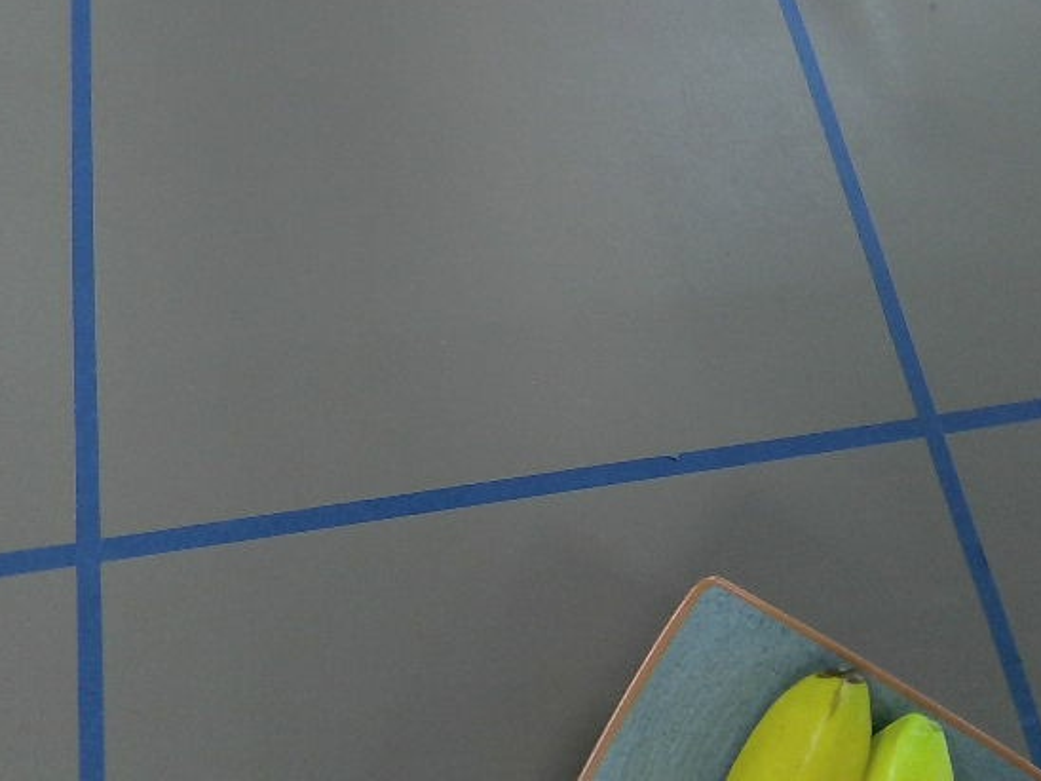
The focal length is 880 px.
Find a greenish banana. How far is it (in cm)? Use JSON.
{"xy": [815, 732], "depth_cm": 31.6}
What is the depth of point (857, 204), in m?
0.482
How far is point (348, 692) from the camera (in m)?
0.377
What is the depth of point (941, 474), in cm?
43.4
